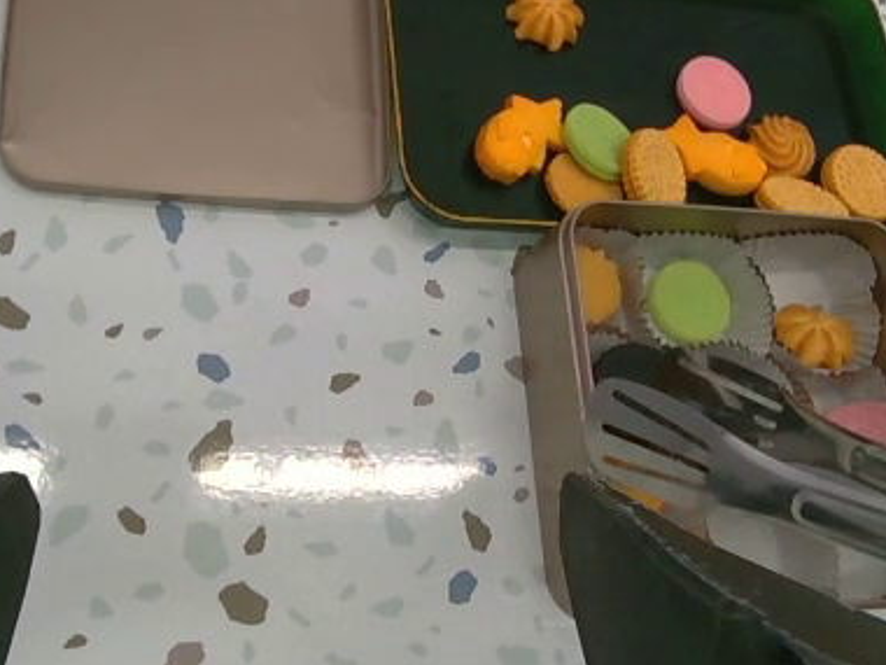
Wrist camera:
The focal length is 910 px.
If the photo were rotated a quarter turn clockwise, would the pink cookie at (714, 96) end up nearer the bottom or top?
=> bottom
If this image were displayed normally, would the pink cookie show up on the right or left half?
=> right
